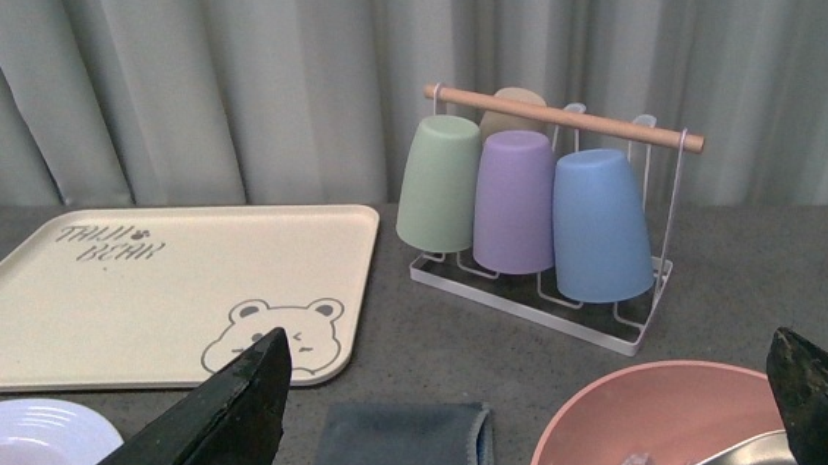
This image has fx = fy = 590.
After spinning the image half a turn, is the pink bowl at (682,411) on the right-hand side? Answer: no
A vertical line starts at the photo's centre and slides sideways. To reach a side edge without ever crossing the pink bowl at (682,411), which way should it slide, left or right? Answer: left
